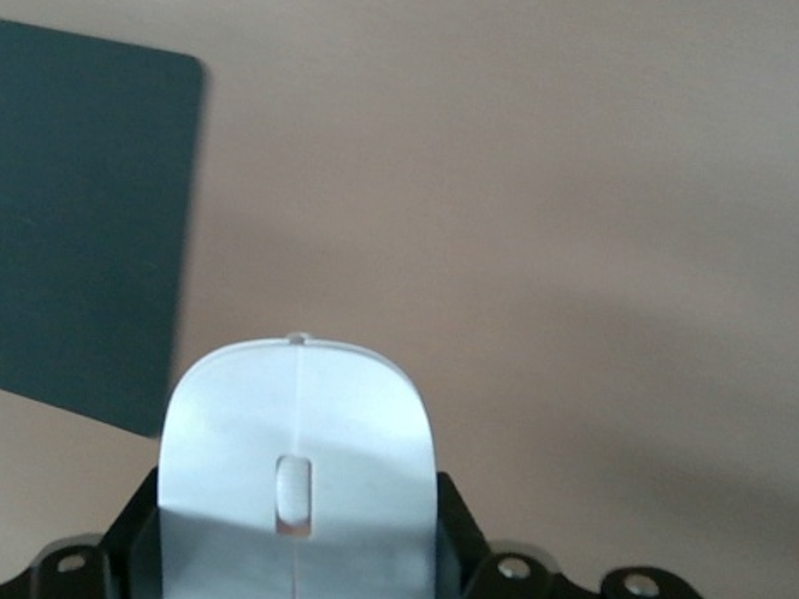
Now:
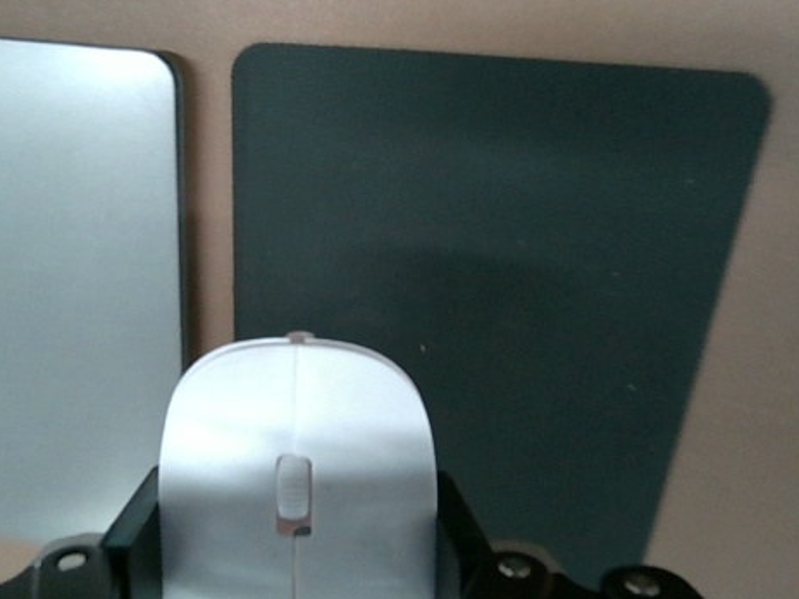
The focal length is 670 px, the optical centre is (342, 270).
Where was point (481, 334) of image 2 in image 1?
[62, 207]
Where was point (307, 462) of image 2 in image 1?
moved
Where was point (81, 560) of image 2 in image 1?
on the gripper
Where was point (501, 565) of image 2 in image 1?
on the gripper
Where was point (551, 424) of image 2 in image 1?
[106, 279]
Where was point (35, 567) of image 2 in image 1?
on the gripper
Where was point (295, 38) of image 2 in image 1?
out of view
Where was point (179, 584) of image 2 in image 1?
moved
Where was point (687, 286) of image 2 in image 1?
[176, 189]
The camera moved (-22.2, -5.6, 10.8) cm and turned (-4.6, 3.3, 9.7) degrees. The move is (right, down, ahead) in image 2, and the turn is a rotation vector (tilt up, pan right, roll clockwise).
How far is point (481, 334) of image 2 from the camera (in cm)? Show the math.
In image 1: (62, 207)
Lens distortion: small
Corrected for the turn = (62, 207) rotated by (4.6, -3.3, -9.7) degrees = (2, 203)
Disparity in x = 2 − 481 = -479 px
Pixels from centre = 2 − 342 = -340 px
Depth = (focal length × move right − pixels from centre × move ahead) / disparity = (670 × (-22.2) − (-340) × 10.8) / (-479) = (-14874 − (-3672)) / (-479) = -11202 / (-479) = 23.4 cm
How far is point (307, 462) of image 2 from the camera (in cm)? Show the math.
In image 1: it moved, so can't triangulate
Depth by eye ≈ 12.5 cm
